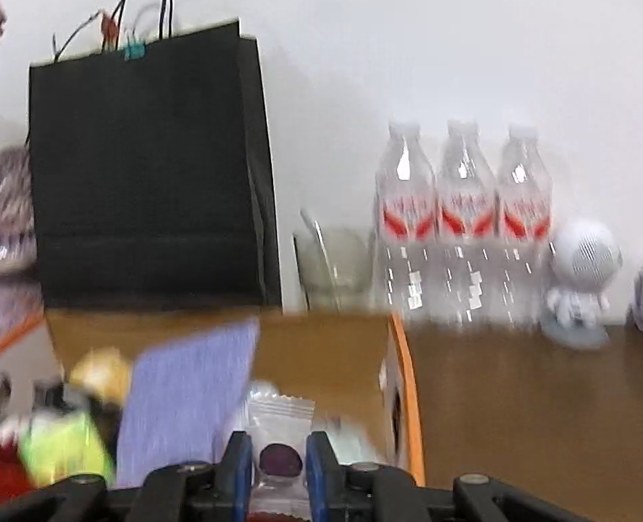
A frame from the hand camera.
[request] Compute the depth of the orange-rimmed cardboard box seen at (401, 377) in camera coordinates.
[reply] roughly 30.3 centimetres
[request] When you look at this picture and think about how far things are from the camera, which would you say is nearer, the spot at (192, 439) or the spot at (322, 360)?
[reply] the spot at (192, 439)
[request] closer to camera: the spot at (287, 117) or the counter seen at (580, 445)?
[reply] the counter seen at (580, 445)
